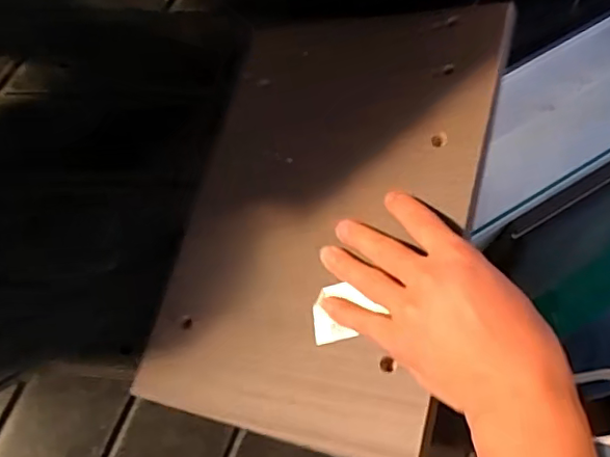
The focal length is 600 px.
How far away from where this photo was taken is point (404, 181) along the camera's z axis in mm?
437

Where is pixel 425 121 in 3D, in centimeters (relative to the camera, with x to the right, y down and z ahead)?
(9.1, -8.1, 45.0)

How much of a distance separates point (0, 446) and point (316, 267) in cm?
29.5

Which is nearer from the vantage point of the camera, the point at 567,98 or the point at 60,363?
the point at 60,363

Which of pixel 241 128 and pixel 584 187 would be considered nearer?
pixel 241 128

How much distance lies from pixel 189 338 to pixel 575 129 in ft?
1.607

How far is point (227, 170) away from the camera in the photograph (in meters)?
0.529

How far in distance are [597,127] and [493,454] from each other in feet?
1.730

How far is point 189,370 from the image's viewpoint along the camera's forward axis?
1.492 ft

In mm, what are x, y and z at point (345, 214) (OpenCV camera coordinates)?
(31, -11, 451)

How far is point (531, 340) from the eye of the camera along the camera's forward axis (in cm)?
32.6

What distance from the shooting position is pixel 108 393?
19.76 inches

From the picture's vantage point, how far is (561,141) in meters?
0.678

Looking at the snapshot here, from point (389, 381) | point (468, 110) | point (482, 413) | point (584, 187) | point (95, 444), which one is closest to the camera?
point (482, 413)

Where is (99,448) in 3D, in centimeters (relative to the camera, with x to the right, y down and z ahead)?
(-16.4, 17.7, 49.0)

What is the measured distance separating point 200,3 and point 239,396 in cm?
39.0

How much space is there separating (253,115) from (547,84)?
0.314 meters

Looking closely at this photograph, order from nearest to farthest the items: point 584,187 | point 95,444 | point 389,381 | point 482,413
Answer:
point 482,413 → point 389,381 → point 95,444 → point 584,187

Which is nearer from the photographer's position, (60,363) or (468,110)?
(468,110)

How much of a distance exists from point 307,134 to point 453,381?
0.834 ft

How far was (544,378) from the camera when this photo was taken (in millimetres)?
316

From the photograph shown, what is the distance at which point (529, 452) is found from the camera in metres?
0.301

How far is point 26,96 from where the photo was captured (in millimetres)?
579
